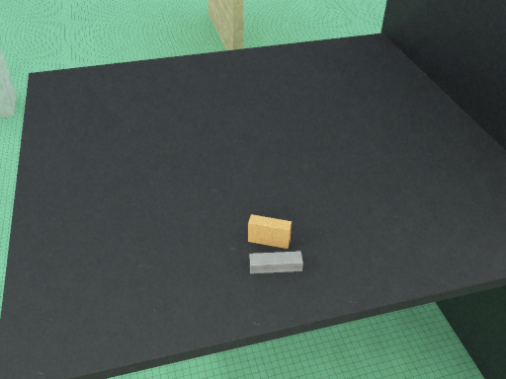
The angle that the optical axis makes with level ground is 42 degrees.
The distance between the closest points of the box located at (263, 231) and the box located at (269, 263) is 1.1 inches.
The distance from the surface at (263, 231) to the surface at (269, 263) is 2.8 inches.
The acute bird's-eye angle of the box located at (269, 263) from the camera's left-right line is 4 degrees.
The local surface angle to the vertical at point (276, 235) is 0 degrees.
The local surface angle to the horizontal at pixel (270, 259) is 2 degrees.
